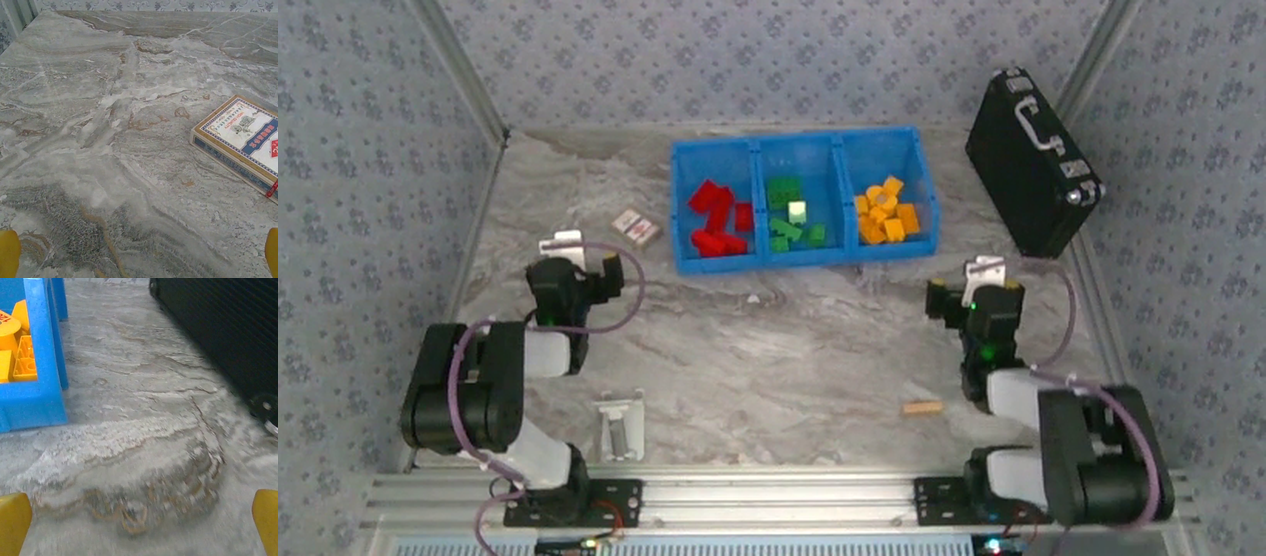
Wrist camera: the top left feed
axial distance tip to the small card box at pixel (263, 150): 88 millimeters
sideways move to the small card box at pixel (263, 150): right by 86 millimeters
